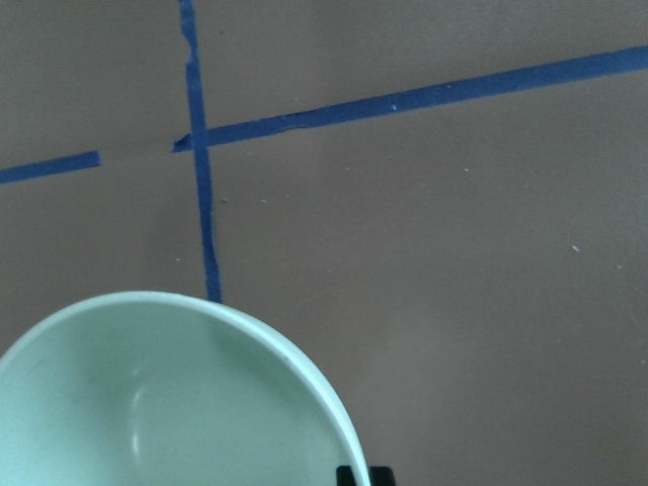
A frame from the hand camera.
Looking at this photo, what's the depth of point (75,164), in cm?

29.9cm

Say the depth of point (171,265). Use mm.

280mm

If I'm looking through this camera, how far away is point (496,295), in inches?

8.9in

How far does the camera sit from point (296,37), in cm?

25.3cm

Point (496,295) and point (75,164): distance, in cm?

26.4cm

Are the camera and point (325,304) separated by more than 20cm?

yes

